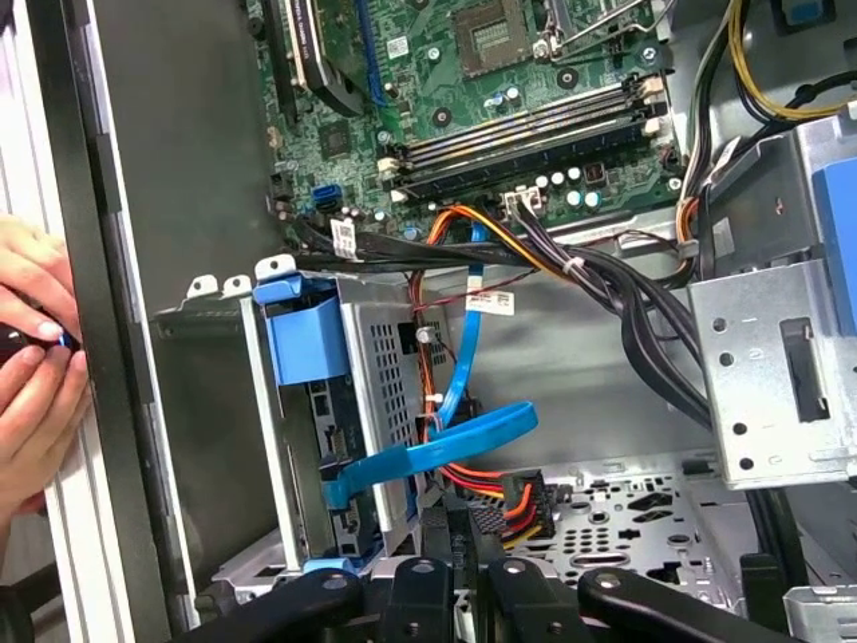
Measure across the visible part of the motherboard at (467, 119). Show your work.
Actual size ≈ 25.2 cm
Opposite edges: (267, 119), (670, 119)
Size in the image = 670 - 267 = 403 px
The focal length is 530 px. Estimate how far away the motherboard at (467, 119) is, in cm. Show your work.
Depth = focal length · actual size / size in the image = 530 · 25.2 / 403 = 33.1 cm
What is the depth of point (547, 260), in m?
0.253
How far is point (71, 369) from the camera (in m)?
0.410
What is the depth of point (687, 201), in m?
0.268
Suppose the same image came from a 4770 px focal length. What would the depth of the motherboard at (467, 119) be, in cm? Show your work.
Depth = focal length · actual size / size in the image = 4770 · 25.2 / 403 = 298.3 cm
